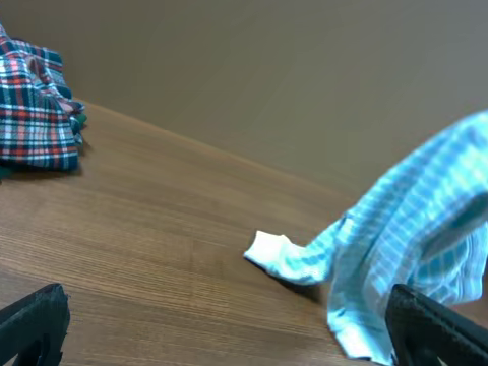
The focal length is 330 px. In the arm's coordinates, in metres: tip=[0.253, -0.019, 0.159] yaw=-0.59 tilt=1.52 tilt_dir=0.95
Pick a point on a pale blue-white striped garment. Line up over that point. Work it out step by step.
Pale blue-white striped garment: pixel (413, 244)
Spot straight below the gripper: below the picture
Error right in the picture ≈ 0.174 m
Error up in the picture ≈ 0.138 m
Picture right, in the arm's axes = (cos(yaw), sin(yaw)) = (cos(-0.59), sin(-0.59)) = (0.831, -0.556)
Picture up, in the arm's axes = (-sin(yaw), cos(yaw)) = (0.556, 0.831)
Move = error right * picture right + error up * picture up = 0.174 * (0.831, -0.556) + 0.138 * (0.556, 0.831) = (0.221, 0.018) m
New position = tip + move = (0.253, -0.019) + (0.221, 0.018) = (0.474, -0.001) m
Distance to move = sqrt(0.221^2 + 0.018^2) = 0.222 m
Already lined up (within 0.02 m)? 0.222 >= 0.02, so no
